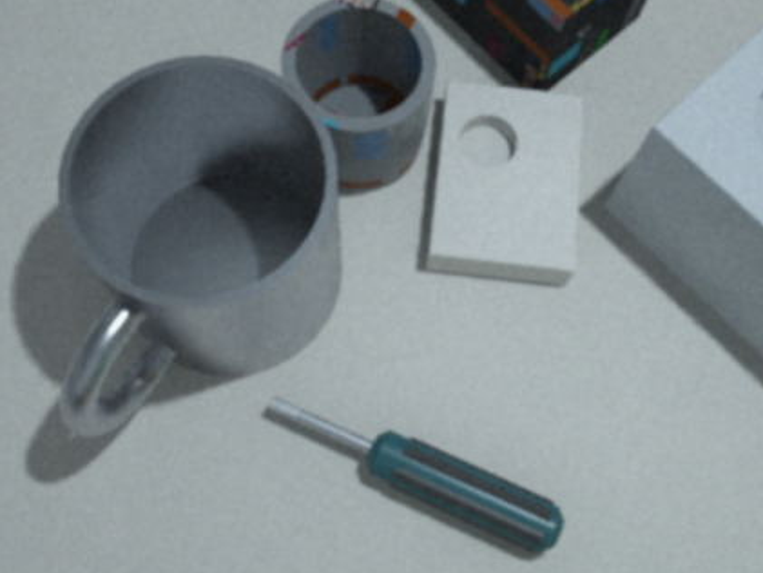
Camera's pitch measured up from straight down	19°
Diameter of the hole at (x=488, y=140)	21 mm
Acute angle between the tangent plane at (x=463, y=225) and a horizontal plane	0°
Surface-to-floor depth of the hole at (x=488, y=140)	8 mm
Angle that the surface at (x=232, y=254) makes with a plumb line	90°
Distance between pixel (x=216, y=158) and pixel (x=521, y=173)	106 mm
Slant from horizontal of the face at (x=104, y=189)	90°
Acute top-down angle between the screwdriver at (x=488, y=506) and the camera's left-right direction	25°
